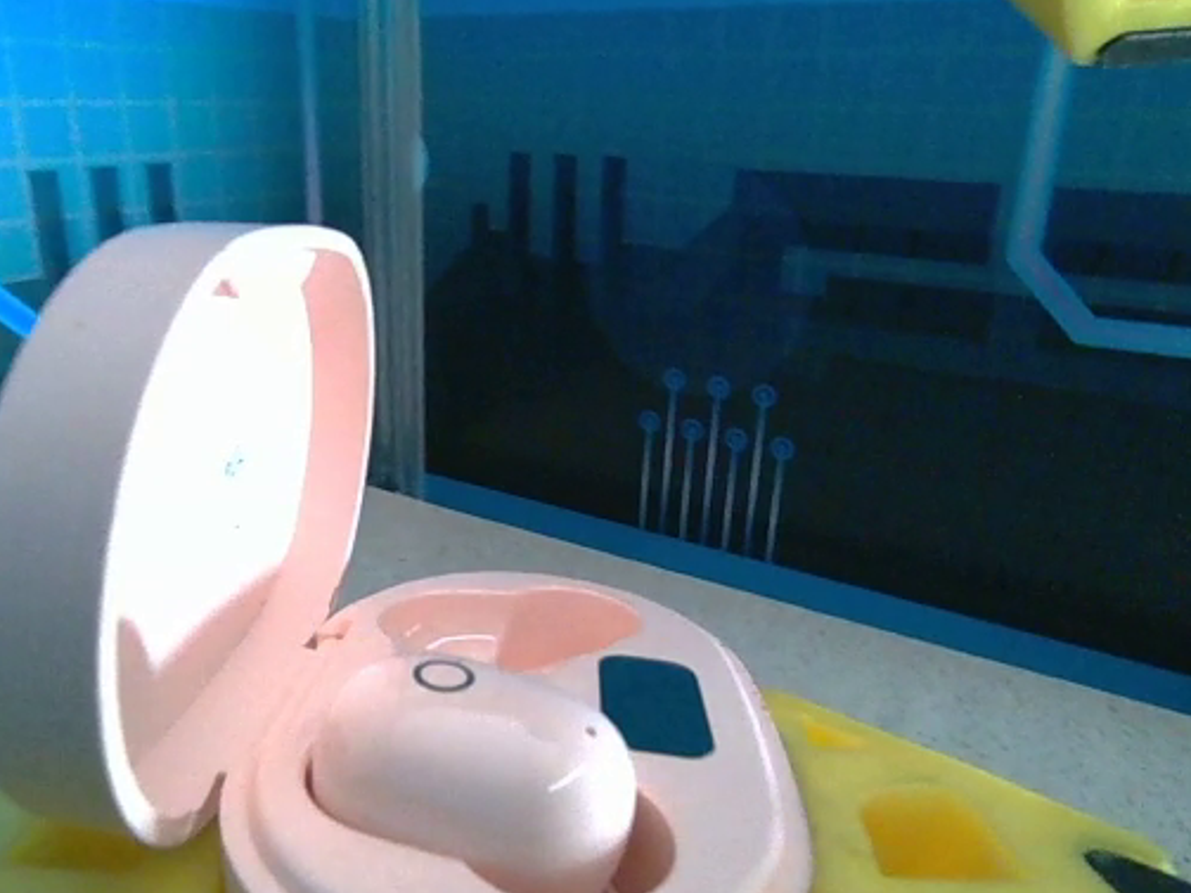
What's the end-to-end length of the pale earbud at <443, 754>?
0.8 in
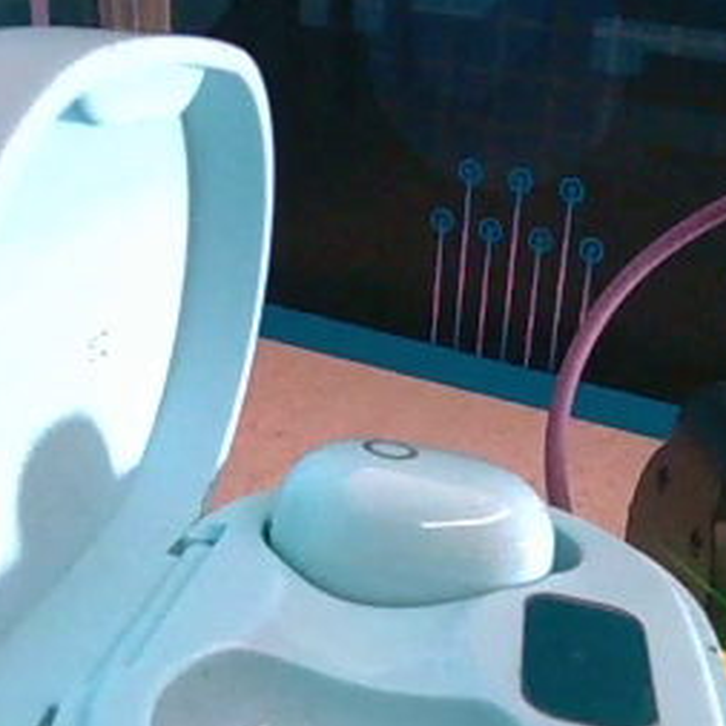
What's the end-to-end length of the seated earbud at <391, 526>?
0.8 in
